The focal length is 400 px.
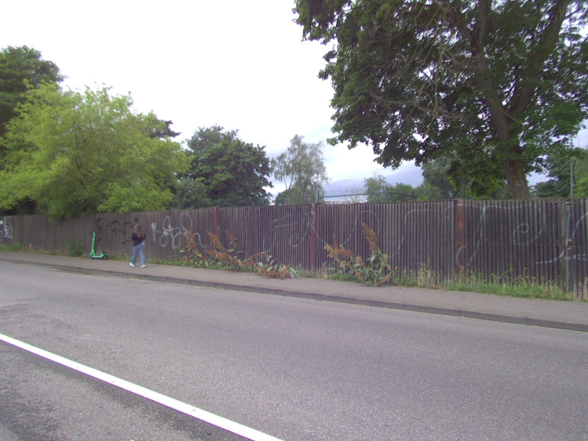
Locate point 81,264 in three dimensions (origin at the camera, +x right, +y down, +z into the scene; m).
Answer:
(-8.38, 1.70, 15.30)

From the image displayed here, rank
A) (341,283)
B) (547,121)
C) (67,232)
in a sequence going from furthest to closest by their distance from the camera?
(67,232), (547,121), (341,283)

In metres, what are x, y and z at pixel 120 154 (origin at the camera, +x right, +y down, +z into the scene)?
(-8.57, -3.18, 19.14)

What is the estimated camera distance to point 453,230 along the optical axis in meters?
9.54

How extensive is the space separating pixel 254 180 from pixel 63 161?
1978 inches

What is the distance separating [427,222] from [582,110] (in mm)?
8540

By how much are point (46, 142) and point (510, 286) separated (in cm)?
1761

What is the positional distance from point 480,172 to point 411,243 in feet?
39.0

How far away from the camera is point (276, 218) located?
40.6ft

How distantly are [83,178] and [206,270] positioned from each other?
29.7 feet

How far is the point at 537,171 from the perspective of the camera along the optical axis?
1951 cm

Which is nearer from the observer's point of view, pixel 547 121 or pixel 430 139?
pixel 547 121

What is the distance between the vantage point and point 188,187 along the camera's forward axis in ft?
183

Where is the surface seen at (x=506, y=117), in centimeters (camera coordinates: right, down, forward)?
(873, -413, 1677)

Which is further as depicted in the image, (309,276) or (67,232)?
(67,232)

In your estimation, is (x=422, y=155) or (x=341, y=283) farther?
(x=422, y=155)

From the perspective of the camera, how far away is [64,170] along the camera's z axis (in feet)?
51.5

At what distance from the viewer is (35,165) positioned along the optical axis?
16555 mm

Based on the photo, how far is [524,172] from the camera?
55.2 ft

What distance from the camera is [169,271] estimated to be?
42.3 feet

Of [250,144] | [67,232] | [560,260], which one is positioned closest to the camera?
[560,260]

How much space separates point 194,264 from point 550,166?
15631 millimetres

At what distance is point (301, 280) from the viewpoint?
10.8 metres
